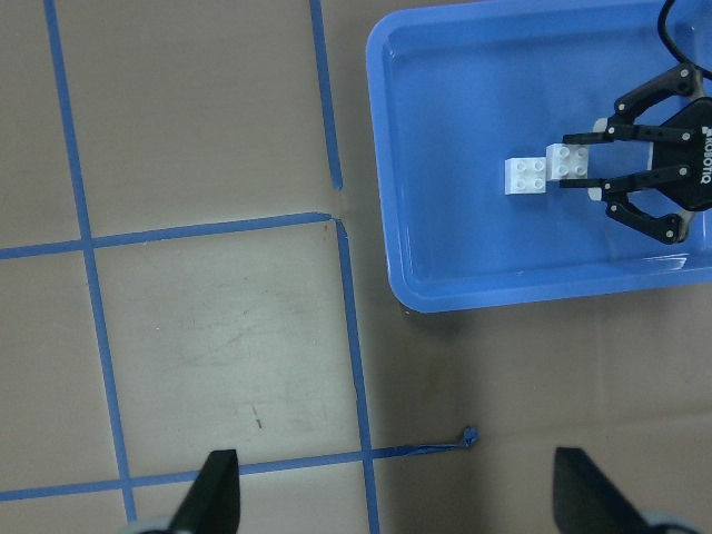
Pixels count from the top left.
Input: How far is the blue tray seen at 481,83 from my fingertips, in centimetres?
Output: Distance is 40.7 cm.
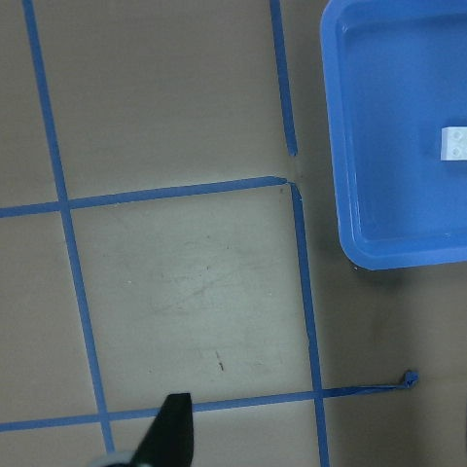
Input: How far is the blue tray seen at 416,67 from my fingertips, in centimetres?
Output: Distance is 38.0 cm.
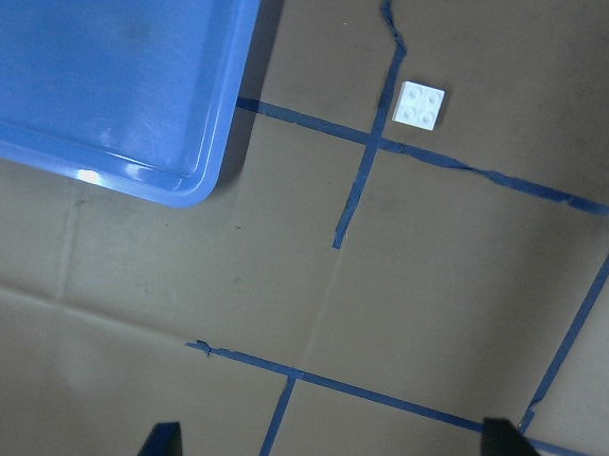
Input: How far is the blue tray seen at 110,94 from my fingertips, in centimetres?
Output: Distance is 37.4 cm.
